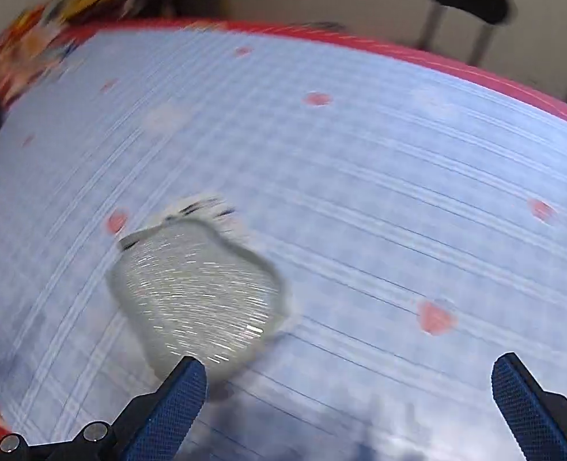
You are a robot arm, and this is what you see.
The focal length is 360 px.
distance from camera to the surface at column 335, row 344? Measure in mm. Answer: 238 millimetres
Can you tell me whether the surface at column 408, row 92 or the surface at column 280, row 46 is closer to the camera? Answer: the surface at column 408, row 92
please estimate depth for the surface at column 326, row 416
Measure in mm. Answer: 210 millimetres
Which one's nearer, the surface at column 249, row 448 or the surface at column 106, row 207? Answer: the surface at column 249, row 448
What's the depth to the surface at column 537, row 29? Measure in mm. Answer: 849 millimetres
